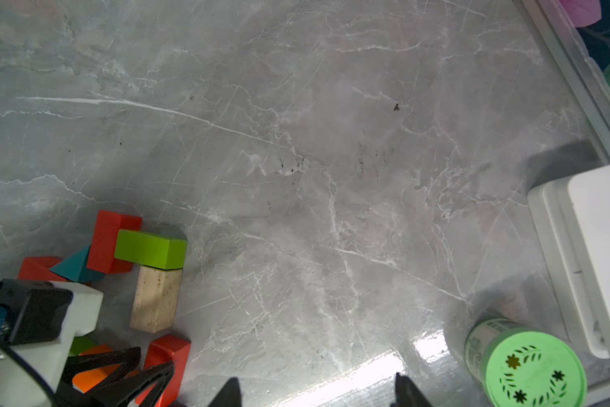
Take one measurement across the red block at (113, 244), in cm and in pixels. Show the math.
Real size: about 6.1 cm
Edge pixels: (107, 273), (120, 214)
Apparent size = sqrt((120 - 107)^2 + (273 - 214)^2) = 60 px
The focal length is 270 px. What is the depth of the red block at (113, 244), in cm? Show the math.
Depth = focal length * real size / apparent size = 270 * 6.1 / 60 = 27.4 cm
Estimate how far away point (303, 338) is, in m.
0.285
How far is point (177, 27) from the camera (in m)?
0.321
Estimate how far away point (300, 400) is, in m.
0.283
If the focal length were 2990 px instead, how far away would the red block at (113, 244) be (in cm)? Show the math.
Depth = focal length * real size / apparent size = 2990 * 6.1 / 60 = 304.0 cm
